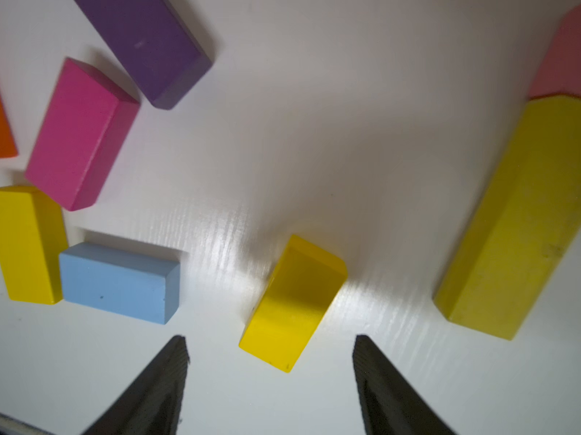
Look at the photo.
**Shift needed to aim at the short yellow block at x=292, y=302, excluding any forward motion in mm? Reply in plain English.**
13 millimeters to the right and 0 millimeters up should do it.

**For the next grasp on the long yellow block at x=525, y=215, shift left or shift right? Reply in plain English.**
For the long yellow block at x=525, y=215, it's right.

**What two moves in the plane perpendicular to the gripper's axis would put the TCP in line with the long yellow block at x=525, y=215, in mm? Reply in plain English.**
The sideways and vertical offset from the gripper's axis to the long yellow block at x=525, y=215 is 105 millimeters to the right and 44 millimeters up.

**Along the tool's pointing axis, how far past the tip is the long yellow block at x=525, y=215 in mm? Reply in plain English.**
26 millimeters ahead.

